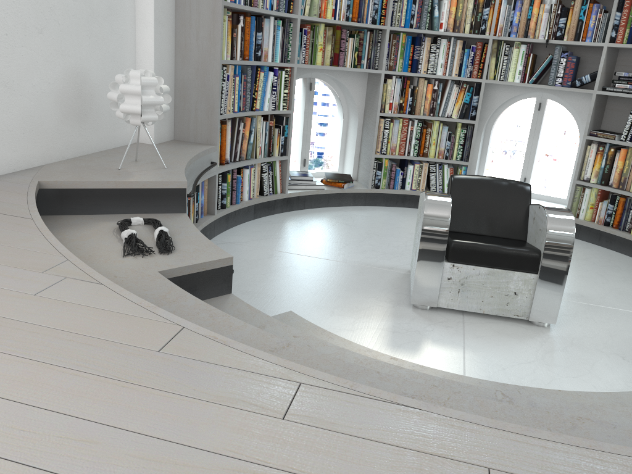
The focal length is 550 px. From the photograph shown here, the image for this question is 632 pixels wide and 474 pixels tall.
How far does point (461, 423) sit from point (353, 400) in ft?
0.73

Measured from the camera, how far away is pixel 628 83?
4.44 m

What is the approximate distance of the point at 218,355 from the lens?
1.27 meters

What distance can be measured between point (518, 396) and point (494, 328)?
1.28 metres

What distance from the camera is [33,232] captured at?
6.35 ft

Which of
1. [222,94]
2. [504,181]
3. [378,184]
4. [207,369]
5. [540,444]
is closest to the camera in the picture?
[540,444]

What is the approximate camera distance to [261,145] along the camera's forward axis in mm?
4541

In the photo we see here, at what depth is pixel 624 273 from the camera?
13.5 ft

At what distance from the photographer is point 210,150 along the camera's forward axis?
380 centimetres

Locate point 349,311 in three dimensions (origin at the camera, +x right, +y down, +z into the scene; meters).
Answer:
(0.19, 0.52, 3.11)

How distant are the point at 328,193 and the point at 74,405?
13.6ft

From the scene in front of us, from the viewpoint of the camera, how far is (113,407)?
3.50 feet

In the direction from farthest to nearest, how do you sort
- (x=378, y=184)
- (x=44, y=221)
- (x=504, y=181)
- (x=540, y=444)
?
(x=378, y=184) > (x=504, y=181) > (x=44, y=221) > (x=540, y=444)

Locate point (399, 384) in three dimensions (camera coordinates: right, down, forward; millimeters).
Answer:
(234, 458, 1532)

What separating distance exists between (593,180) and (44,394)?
4.71 metres

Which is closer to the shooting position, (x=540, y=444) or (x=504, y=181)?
(x=540, y=444)

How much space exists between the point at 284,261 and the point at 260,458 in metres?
2.80

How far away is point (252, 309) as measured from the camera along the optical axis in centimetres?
227

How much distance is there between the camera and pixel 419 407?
115 centimetres

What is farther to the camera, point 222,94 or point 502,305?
point 222,94

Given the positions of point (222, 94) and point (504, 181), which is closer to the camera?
point (504, 181)

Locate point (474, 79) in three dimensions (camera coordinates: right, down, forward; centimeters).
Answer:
(145, -129, 501)

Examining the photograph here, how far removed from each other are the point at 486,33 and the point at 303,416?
4.63 meters
